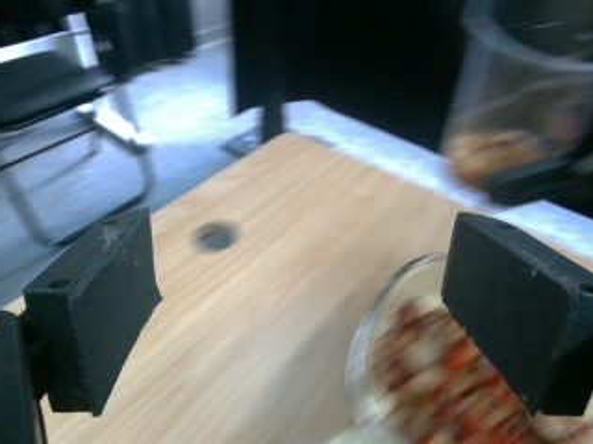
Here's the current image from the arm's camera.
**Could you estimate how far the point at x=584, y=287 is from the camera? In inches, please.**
3in, roughly.

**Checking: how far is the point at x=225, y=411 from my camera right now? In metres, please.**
0.31m or so.

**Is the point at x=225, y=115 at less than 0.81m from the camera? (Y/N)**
N

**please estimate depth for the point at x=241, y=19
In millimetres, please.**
It's roughly 1302mm from the lens.

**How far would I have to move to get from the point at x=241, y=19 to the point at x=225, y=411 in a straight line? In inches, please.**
My estimate is 51in.

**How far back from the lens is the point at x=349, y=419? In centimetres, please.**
Estimated at 32cm.

